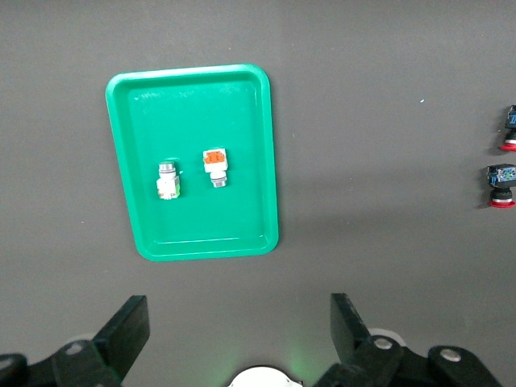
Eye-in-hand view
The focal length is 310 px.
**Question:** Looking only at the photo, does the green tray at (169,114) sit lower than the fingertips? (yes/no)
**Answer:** no

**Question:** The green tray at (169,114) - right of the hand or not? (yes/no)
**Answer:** no

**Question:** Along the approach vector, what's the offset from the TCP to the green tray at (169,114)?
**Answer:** 384 mm

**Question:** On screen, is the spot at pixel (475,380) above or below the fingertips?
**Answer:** below

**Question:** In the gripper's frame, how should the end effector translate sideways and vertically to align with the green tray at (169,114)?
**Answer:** left: 145 mm; up: 169 mm

